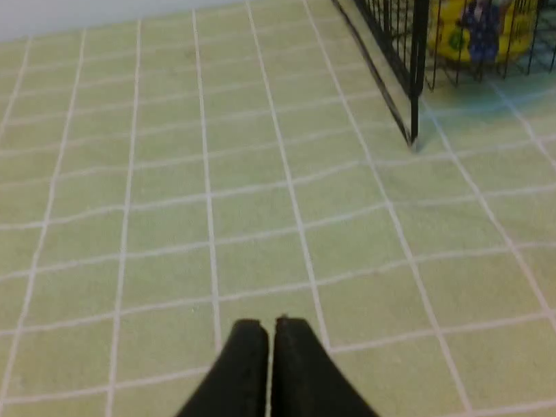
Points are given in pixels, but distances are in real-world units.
How far is it from the point at (391, 252) over to the point at (260, 78)?
Answer:
approximately 19.5 cm
nearer the camera? the point at (426, 203) or the point at (193, 387)
Answer:
the point at (193, 387)
Find the difference in distance from the camera, the point at (197, 123) versus the point at (407, 413).
Answer:
approximately 17.2 cm
I'm trying to figure out if the point at (297, 76) or the point at (391, 252) is closer to the camera. Which?
Answer:
the point at (391, 252)
Give me the depth of the point at (260, 78).
Answer:
approximately 44.8 cm
